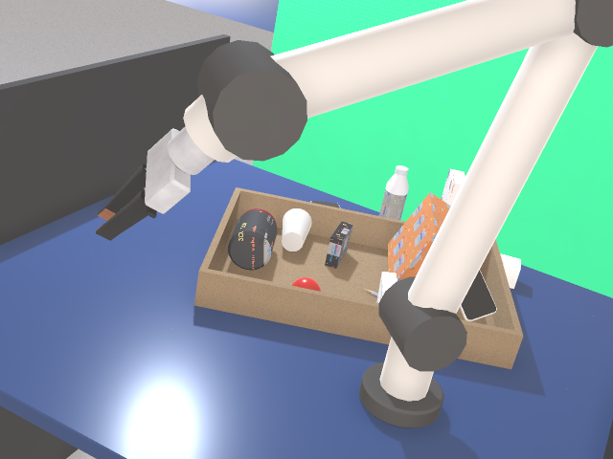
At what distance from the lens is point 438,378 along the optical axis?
1.420m

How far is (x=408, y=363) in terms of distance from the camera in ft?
4.020

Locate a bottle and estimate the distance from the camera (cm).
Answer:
(395, 194), 190.9 cm

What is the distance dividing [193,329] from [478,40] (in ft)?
2.392

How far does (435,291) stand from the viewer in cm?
120.6

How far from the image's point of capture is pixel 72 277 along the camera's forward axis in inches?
59.00

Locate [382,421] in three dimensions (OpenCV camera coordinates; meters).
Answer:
(0.122, 0.307, 1.284)

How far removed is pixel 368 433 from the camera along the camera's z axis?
125.2 cm

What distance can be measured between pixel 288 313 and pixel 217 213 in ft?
1.484

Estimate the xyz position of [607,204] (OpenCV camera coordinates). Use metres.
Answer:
(0.769, -0.065, 2.048)

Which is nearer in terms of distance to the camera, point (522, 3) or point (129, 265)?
point (522, 3)

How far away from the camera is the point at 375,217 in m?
1.805

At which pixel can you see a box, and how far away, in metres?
[338,245], 1.684 metres

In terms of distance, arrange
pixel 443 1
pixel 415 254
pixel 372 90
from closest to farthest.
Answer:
pixel 372 90 → pixel 415 254 → pixel 443 1

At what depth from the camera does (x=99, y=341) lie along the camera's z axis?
133.8cm

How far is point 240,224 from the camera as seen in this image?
5.391 feet

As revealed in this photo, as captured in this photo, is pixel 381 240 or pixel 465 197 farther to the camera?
pixel 381 240

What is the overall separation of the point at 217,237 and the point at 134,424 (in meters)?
0.494

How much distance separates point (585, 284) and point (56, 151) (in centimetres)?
138.8
